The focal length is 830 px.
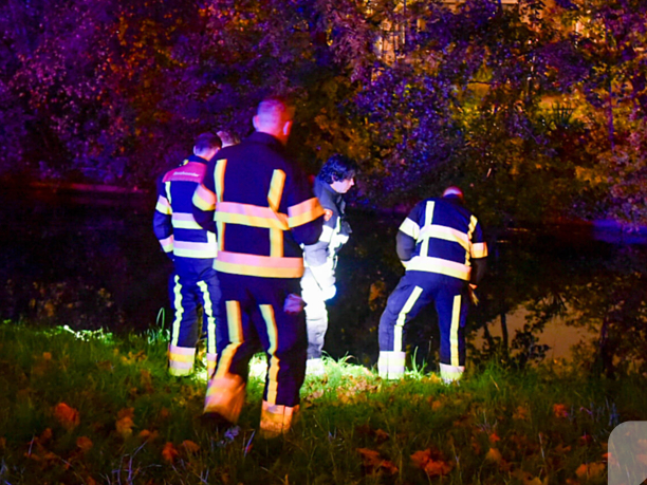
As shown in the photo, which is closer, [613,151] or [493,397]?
[493,397]

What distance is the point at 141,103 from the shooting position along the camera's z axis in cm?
2149

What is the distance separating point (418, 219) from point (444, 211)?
8.6 inches

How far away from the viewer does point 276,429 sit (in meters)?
4.40

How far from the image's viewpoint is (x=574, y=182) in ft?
71.4

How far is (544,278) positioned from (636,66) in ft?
17.6

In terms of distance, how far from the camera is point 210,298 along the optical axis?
6073mm

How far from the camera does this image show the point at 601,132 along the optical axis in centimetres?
1918

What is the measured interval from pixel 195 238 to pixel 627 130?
1465 centimetres

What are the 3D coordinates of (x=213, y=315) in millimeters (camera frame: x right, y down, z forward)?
(-796, 525, 5985)

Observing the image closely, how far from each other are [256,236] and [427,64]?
13.9 m

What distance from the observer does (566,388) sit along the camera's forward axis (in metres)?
6.28

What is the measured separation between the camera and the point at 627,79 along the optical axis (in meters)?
18.2

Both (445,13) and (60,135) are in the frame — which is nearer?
(445,13)

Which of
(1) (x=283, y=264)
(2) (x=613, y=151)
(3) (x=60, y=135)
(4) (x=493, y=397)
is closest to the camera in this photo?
(1) (x=283, y=264)

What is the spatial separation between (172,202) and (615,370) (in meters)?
5.69

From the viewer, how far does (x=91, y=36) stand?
69.9 feet

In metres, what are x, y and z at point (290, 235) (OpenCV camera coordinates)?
(-0.18, -0.04, 4.46)

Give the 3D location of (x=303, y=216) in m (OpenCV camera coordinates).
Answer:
(-0.10, -0.14, 4.37)

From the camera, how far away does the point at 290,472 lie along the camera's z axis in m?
3.85

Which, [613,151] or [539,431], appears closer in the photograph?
[539,431]

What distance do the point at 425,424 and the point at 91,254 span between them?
13.0 meters

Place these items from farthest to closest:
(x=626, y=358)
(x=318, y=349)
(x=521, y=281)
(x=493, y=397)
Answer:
(x=521, y=281) > (x=626, y=358) > (x=318, y=349) > (x=493, y=397)
